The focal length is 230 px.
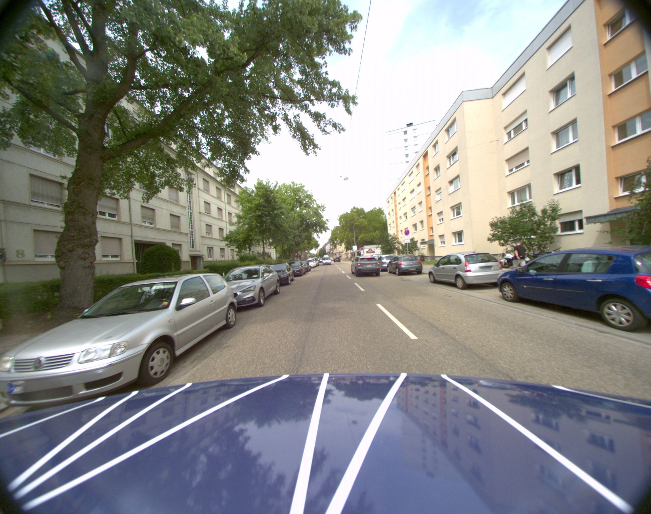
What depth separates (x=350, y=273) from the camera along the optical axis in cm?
2228

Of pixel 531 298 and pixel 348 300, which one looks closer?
pixel 531 298

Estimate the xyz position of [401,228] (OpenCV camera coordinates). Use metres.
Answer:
(14.96, -6.21, 45.77)

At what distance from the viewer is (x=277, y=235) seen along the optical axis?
28719mm

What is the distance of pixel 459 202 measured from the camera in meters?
22.7

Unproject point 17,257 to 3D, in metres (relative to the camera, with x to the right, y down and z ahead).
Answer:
(-15.48, -0.09, 11.43)

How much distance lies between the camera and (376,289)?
10962mm

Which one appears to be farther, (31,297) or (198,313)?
(31,297)

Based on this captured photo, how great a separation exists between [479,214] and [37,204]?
32036 millimetres

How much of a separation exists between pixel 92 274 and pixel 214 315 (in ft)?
18.8

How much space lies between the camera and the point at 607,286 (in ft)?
13.9

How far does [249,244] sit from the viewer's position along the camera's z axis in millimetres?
25647

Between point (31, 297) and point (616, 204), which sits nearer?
point (31, 297)

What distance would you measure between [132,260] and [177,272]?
7263 millimetres

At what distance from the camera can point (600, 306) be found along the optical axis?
4385 millimetres

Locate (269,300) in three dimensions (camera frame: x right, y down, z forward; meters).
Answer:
(-2.48, 1.75, 9.88)

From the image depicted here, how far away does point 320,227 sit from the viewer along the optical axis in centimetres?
4683

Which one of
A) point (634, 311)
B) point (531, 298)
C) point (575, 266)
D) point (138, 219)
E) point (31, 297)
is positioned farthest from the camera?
point (138, 219)

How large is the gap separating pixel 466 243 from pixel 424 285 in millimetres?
13453

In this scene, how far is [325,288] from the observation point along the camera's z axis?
12.0m

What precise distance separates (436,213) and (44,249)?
111ft

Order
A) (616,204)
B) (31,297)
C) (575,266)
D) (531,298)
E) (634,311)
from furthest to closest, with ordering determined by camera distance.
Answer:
(616,204), (31,297), (531,298), (575,266), (634,311)

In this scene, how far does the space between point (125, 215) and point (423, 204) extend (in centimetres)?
3326
